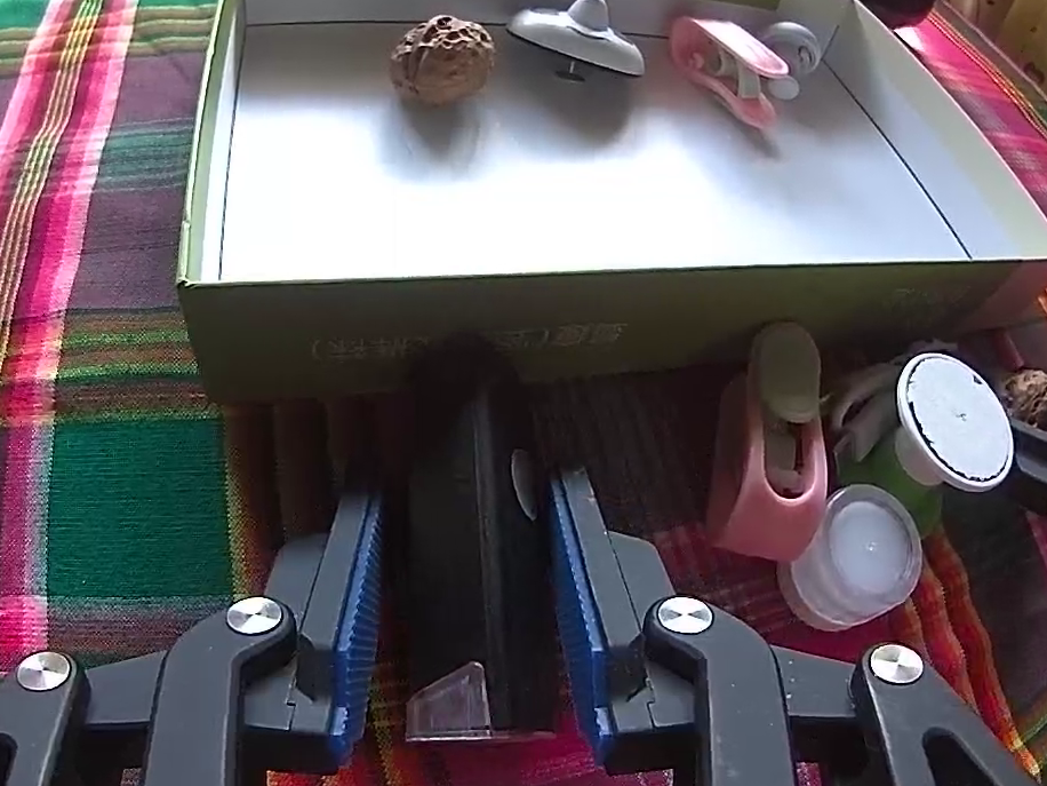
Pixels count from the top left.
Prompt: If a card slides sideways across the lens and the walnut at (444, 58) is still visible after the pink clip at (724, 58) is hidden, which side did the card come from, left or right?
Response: right

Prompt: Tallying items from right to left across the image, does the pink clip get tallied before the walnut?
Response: yes

